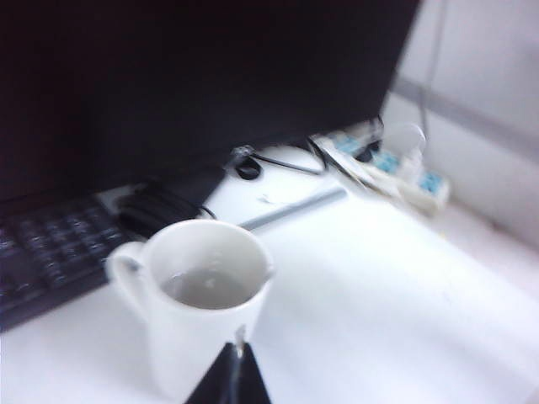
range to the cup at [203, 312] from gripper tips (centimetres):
12.1
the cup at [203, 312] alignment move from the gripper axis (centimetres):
left by 3.2; down by 7.5
